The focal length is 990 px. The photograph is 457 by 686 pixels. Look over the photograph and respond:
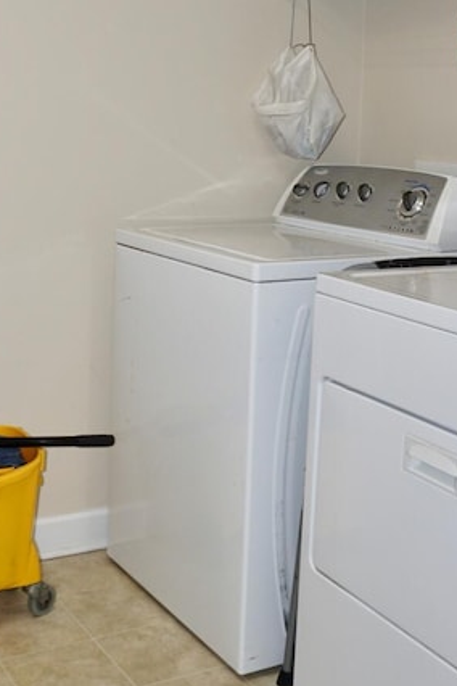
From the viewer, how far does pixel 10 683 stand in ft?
7.12

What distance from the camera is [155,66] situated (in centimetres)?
260

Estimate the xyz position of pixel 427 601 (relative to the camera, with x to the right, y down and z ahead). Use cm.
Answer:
(32, 41, 172)

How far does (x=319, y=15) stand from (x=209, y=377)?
4.02ft

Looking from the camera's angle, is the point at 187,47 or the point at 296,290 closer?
the point at 296,290

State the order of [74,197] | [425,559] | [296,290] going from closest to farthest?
[425,559]
[296,290]
[74,197]

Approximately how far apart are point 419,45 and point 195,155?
0.69m

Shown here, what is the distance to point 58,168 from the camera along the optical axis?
252 centimetres

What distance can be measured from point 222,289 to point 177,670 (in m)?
0.82

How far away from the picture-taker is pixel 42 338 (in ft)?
8.50

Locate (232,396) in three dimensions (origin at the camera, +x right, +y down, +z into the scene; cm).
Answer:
(1, 11, 213)

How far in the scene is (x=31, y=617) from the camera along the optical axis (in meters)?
2.44

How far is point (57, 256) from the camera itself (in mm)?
2568

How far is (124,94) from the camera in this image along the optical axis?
2.57m

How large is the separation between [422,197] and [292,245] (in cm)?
36

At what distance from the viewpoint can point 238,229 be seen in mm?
2577

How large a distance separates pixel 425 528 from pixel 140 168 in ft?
4.36

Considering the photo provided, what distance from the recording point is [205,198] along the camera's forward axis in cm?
277

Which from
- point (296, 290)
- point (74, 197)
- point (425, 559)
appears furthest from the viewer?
point (74, 197)

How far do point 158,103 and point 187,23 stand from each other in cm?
24

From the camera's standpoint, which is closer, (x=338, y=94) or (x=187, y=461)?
(x=187, y=461)

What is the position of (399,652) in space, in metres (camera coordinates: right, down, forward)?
(0.28, 0.50, 1.79)
